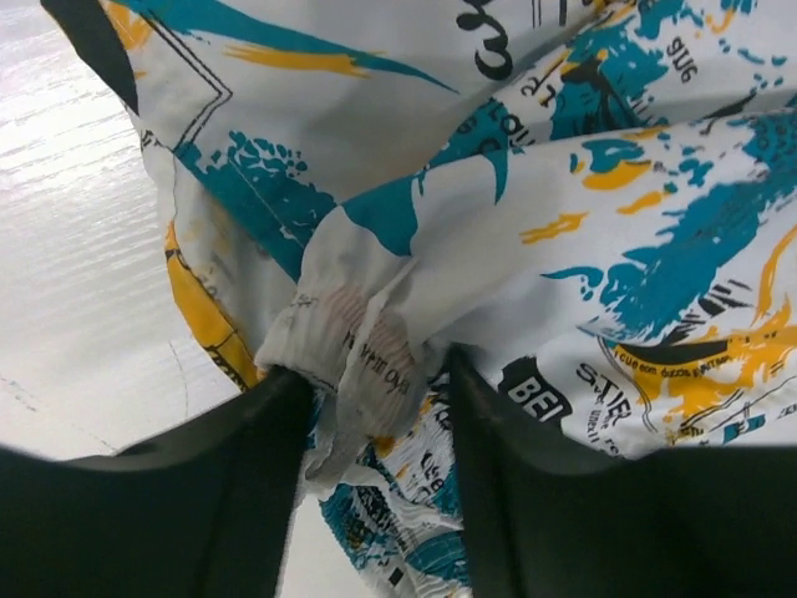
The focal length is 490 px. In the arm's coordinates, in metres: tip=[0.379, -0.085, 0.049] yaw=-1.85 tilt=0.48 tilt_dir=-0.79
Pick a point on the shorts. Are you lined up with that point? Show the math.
Shorts: pixel (561, 187)
Where the gripper would land: (378, 358)
Error right in the image ≈ 0.045 m
Error up in the image ≈ 0.053 m
Image right, in the arm's axes = (cos(yaw), sin(yaw)) = (cos(-1.85), sin(-1.85)) = (-0.276, -0.961)
Image up, in the arm's axes = (-sin(yaw), cos(yaw)) = (0.961, -0.276)
Move = error right × image right + error up × image up = 0.045 × (-0.276, -0.961) + 0.053 × (0.961, -0.276) = (0.039, -0.058) m
Goal = tip + move = (0.379, -0.085) + (0.039, -0.058) = (0.418, -0.143) m
Distance to move = √(0.039² + (-0.058)²) = 0.070 m
Lined up (within 0.02 m)? 0.070 ≥ 0.02, so no
